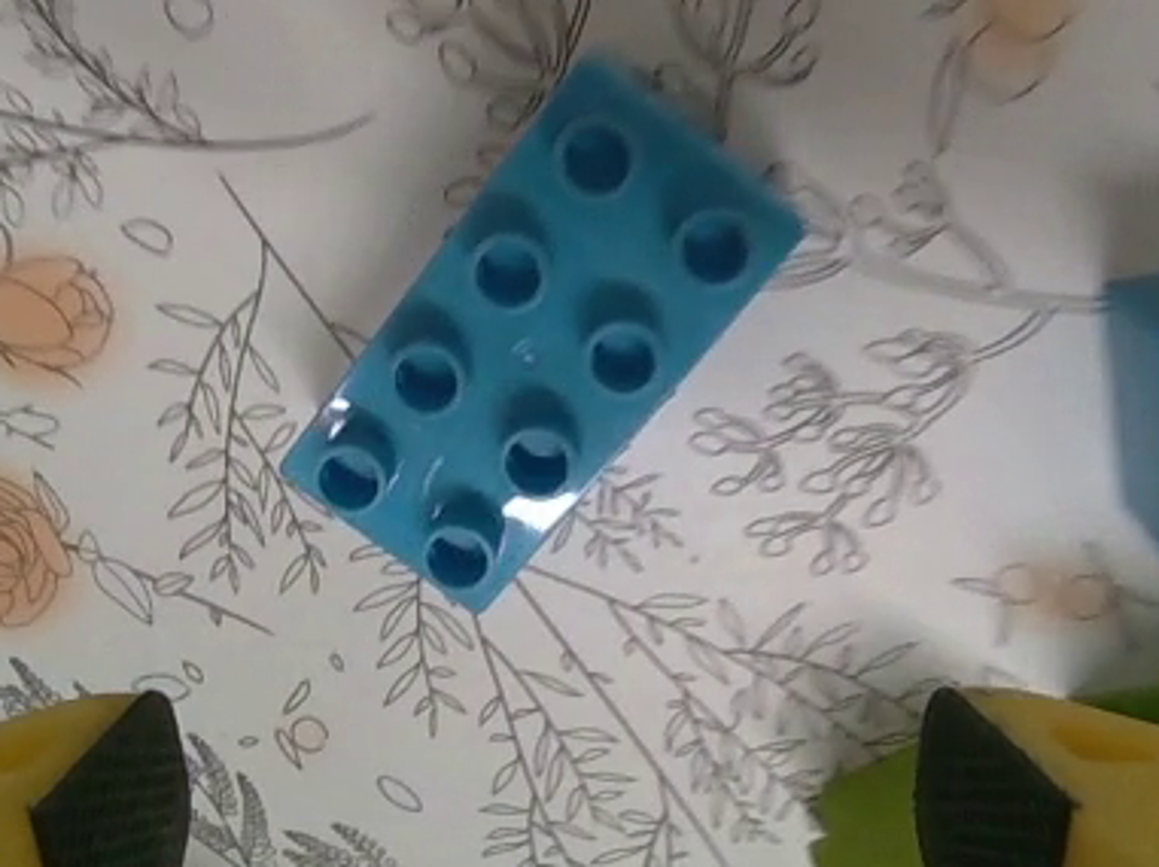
How long do you think the blue brick seen at [542, 327] is, in centimeters? Answer in a sentence.
=> The object referred to as the blue brick seen at [542, 327] is roughly 6.3 cm long.
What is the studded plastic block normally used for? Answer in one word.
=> Building
Ignore everything else; how wide is the blue brick seen at [542, 327], in centimeters? Answer in a sentence.
=> From the image, the width of the blue brick seen at [542, 327] is estimated at 3.1 cm.
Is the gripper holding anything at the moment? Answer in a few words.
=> No, nothing is between its fingers
Tell me how far into the scene the blue brick seen at [542, 327] sits, measured from the camera. Give it in centimeters. Answer in a sentence.
=> The blue brick seen at [542, 327] lies at roughly 13.6 cm from the camera.
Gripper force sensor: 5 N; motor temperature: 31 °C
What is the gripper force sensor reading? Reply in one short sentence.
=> The gripper force sensor reads 5 N.
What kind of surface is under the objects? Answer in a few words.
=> White surface with a botanical print
